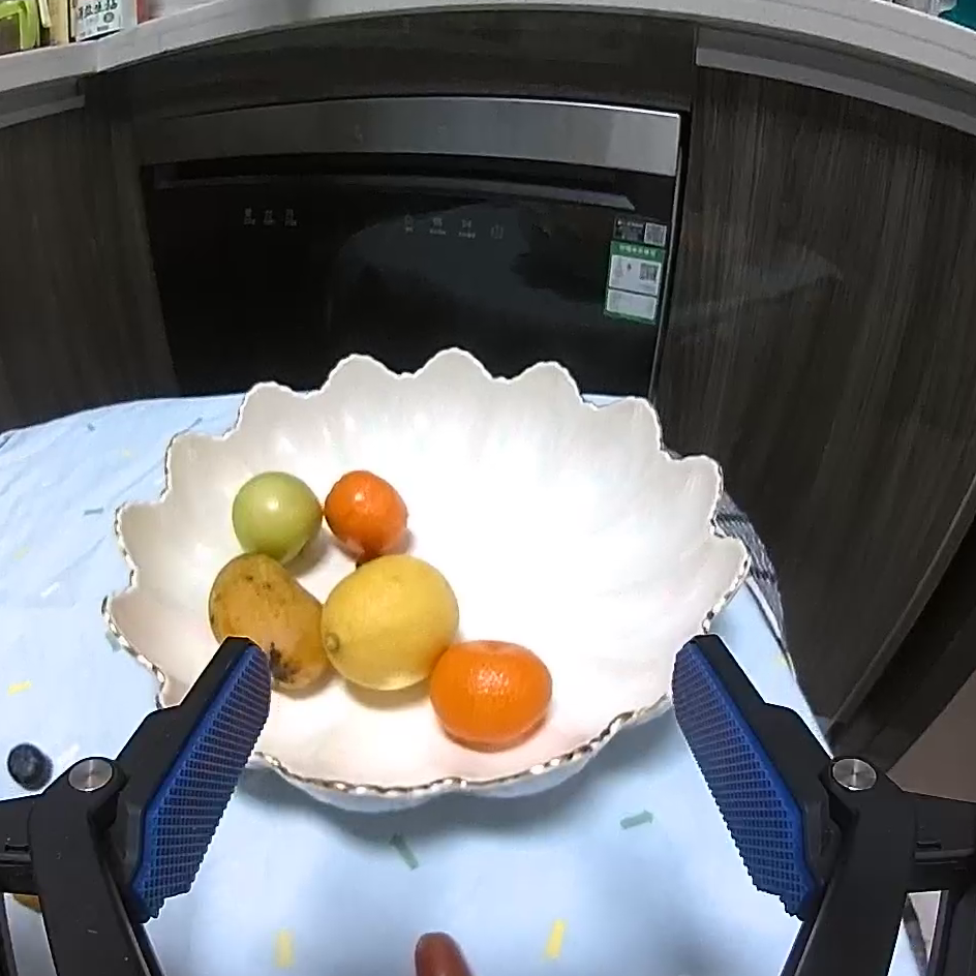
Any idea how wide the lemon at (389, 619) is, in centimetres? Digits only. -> 4.8
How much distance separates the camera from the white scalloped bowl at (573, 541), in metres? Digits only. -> 0.339
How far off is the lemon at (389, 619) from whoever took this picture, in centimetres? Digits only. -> 23.6
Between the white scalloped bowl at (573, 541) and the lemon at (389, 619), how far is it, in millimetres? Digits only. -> 135
